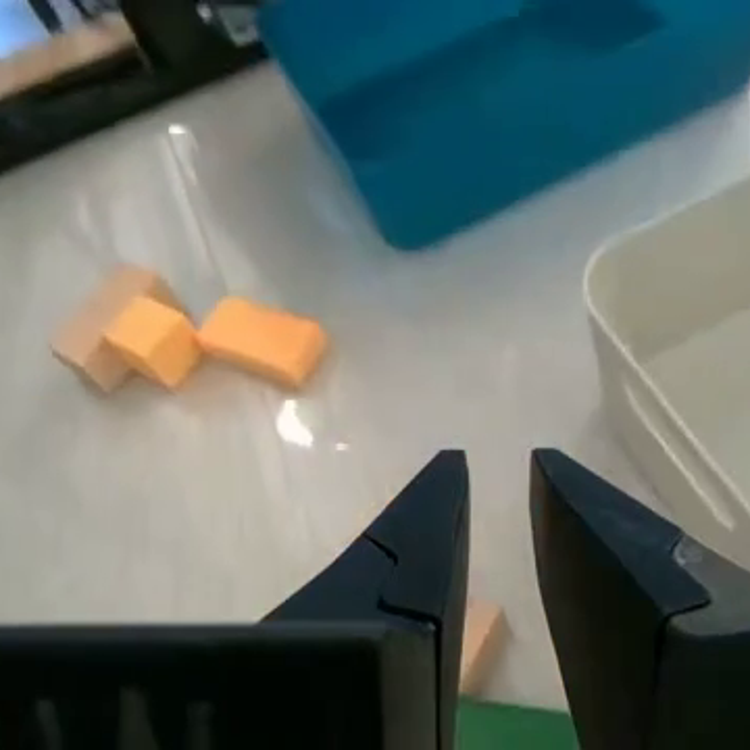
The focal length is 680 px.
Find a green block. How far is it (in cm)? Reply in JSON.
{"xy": [490, 717], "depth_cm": 21.8}
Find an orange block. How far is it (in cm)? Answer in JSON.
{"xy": [148, 334], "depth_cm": 31.8}
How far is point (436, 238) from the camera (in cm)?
35.3
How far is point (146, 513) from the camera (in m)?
0.298
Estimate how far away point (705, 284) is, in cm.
26.9
